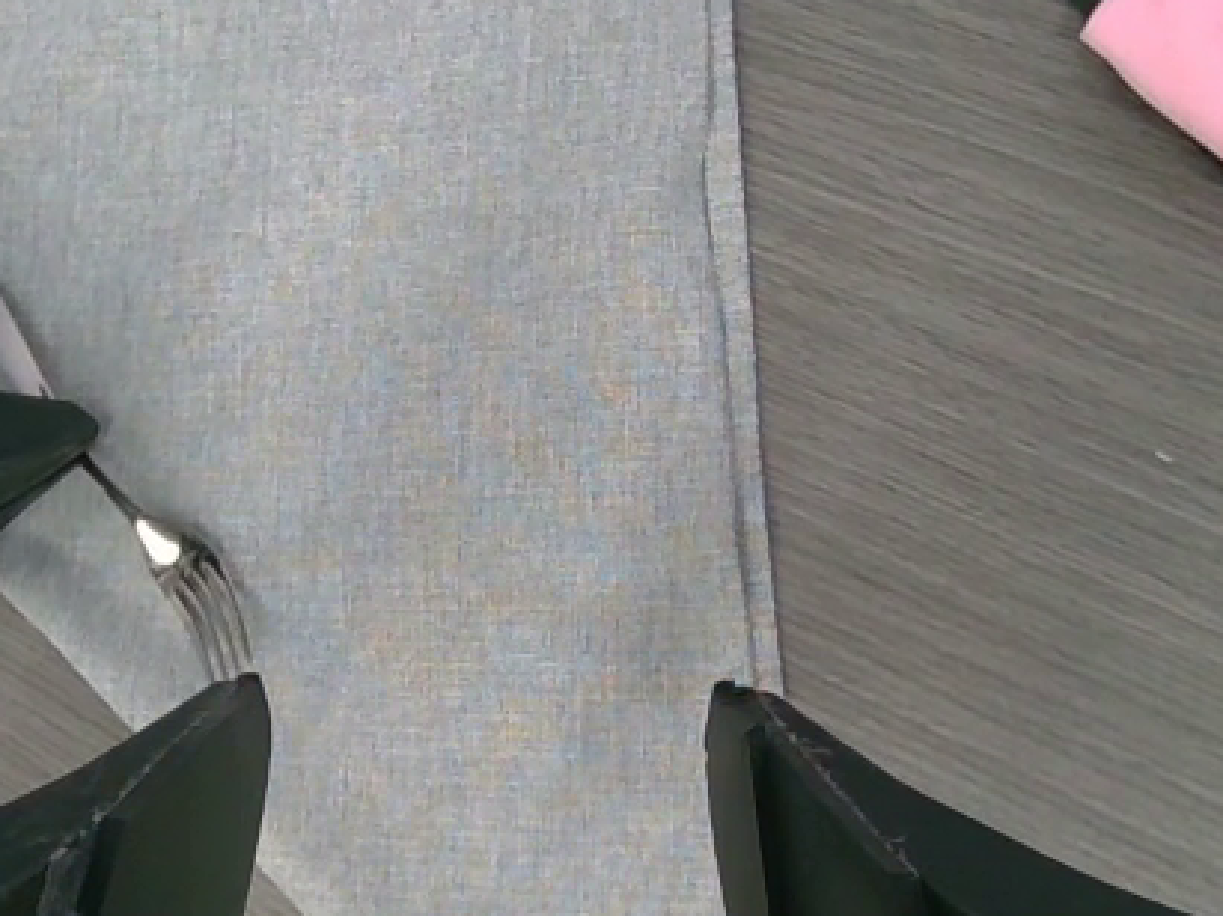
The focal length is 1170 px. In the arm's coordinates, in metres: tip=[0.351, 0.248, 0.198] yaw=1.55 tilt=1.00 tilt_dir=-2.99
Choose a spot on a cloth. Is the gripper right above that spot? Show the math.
Cloth: pixel (337, 165)
Where the gripper would land: (665, 709)
Offset right in the picture ≈ -0.097 m
Offset up in the picture ≈ 0.163 m
Picture right, in the arm's axes = (cos(yaw), sin(yaw)) = (cos(1.55), sin(1.55)) = (0.021, 1.000)
Picture up, in the arm's axes = (-sin(yaw), cos(yaw)) = (-1.000, 0.021)
Move = offset right * picture right + offset up * picture up = -0.097 * (0.021, 1.000) + 0.163 * (-1.000, 0.021) = (-0.165, -0.094) m
Target = tip + move = (0.351, 0.248) + (-0.165, -0.094) = (0.186, 0.154) m
Length of the move = sqrt((-0.165)^2 + (-0.094)^2) = 0.190 m
Lined up (within 0.02 m)? 0.190 >= 0.02, so no
